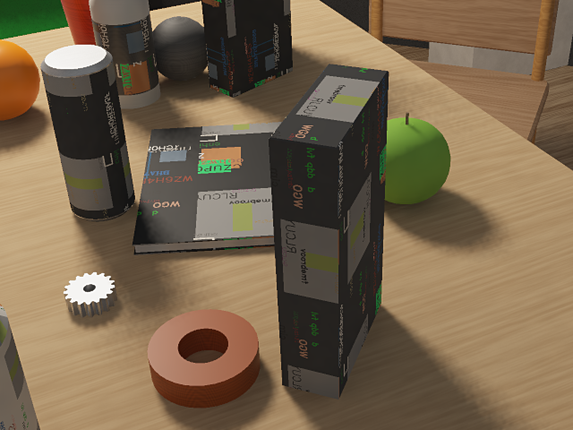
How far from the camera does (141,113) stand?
33.28 inches

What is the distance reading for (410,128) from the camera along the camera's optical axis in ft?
2.167

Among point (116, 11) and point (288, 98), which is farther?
point (288, 98)

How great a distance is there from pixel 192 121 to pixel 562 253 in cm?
37.7

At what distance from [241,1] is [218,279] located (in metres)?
0.327

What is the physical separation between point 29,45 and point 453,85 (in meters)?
1.129

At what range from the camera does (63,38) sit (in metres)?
1.016

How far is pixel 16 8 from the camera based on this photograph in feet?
7.448

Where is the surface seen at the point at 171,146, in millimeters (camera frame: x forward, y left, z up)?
(766, 104, 62)

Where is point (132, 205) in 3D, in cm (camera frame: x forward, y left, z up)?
(69.7, 12.7, 0.8)

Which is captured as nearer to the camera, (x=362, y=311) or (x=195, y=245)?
(x=362, y=311)

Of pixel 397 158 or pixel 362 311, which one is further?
pixel 397 158

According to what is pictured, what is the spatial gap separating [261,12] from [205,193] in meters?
0.243

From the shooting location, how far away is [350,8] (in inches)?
127.86

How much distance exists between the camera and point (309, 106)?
45.7cm

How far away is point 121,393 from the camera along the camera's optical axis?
0.528 m

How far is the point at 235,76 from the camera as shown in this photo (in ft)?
2.807
